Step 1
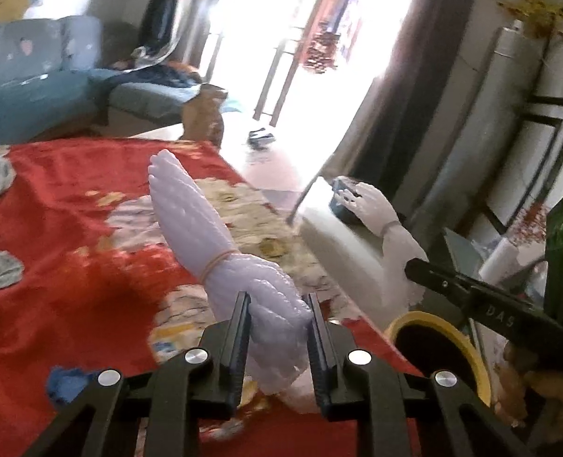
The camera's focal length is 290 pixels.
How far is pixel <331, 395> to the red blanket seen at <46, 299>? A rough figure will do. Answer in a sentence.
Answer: It comes to 296 millimeters.
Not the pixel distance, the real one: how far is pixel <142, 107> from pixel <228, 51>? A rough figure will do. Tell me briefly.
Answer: About 1249 millimeters, straight-line.
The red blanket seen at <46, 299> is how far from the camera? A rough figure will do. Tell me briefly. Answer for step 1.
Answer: 214 millimeters from the camera.
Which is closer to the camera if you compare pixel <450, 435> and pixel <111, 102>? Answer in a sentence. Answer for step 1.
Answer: It's pixel <450, 435>.
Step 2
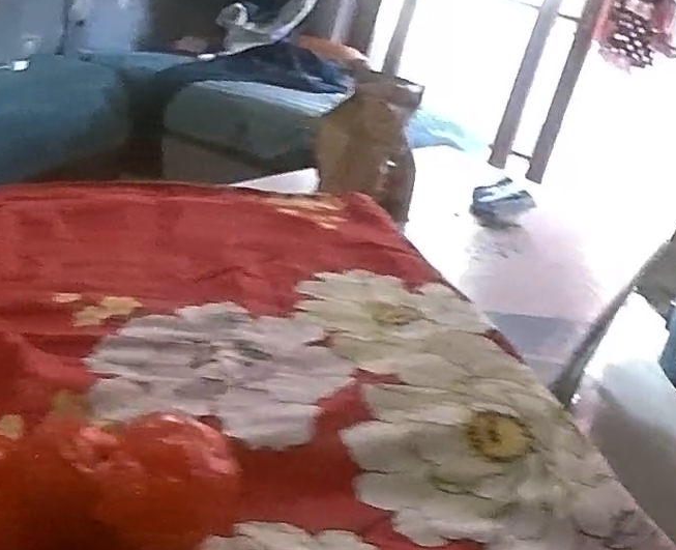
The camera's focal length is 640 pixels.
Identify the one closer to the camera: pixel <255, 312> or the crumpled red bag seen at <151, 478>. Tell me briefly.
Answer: the crumpled red bag seen at <151, 478>
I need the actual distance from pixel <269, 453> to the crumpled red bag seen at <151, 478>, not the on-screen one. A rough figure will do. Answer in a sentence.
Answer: They're about 83 millimeters apart.
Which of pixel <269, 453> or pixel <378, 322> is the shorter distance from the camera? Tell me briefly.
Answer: Should be pixel <269, 453>.
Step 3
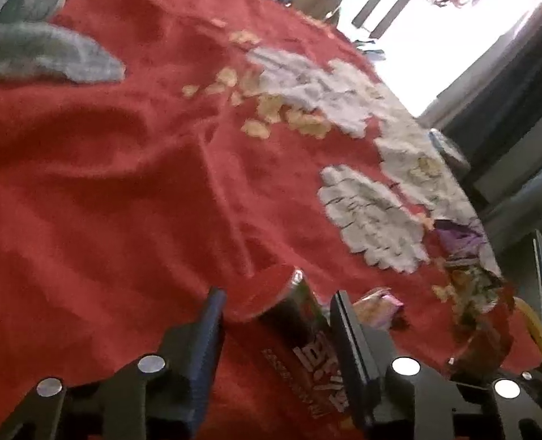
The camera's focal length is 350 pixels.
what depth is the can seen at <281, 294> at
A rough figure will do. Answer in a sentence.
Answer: The depth is 106 millimeters.
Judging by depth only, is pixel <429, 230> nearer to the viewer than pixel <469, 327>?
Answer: No.
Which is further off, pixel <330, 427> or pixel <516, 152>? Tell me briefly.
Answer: Pixel <516, 152>, by depth.
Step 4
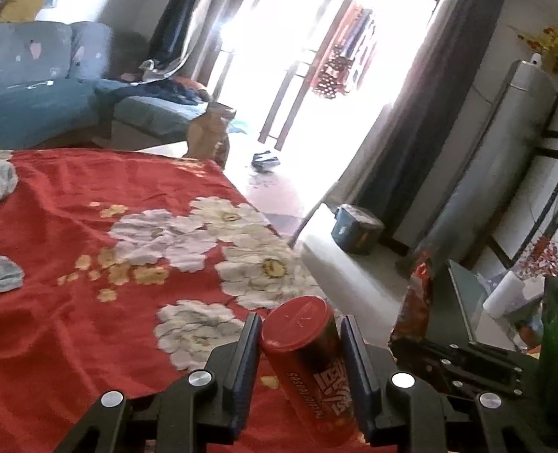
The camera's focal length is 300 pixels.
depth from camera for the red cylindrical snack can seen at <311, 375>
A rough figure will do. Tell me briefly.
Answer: About 100 millimeters from the camera.
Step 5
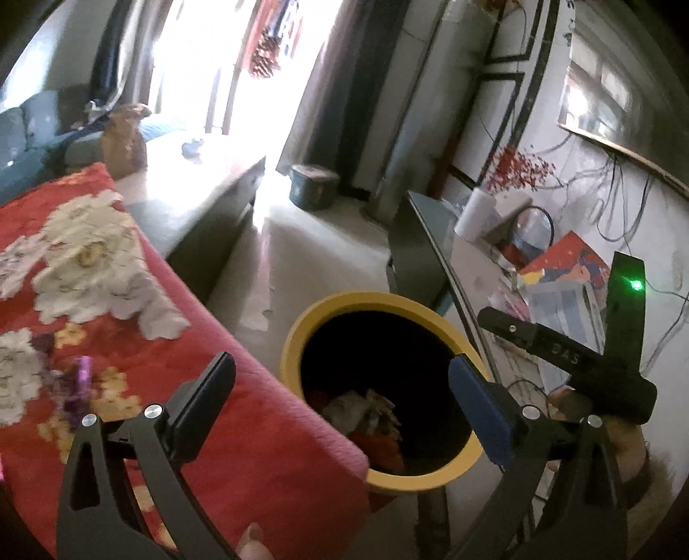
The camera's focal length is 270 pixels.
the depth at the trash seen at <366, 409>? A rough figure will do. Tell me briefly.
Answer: Roughly 428 millimeters.
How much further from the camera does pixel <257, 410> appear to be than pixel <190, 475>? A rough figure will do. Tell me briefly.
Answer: by 48 millimeters
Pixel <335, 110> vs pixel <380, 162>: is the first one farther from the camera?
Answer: No.
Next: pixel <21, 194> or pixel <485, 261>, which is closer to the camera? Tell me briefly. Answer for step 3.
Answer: Looks like pixel <21, 194>.
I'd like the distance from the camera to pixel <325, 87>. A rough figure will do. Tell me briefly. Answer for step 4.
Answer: Maybe 2802 millimeters.
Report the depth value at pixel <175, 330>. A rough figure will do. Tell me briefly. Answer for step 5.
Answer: Close to 172 millimeters.
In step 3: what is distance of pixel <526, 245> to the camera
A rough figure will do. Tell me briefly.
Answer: 1146 millimeters from the camera.
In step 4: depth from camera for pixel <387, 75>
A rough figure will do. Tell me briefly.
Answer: 2402 millimeters from the camera.
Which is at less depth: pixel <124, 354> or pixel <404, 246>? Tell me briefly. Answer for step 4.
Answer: Pixel <124, 354>, by the look of it.
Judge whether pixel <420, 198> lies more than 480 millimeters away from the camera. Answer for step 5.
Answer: Yes.
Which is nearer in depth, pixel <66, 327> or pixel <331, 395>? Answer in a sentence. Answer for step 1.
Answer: Pixel <331, 395> is closer.
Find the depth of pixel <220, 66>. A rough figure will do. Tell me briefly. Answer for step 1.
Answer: 2410 millimeters from the camera.
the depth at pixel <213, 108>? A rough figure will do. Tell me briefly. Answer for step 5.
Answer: Estimated at 1722 millimeters.
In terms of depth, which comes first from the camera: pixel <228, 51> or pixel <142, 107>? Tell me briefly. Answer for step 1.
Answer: Pixel <142, 107>.
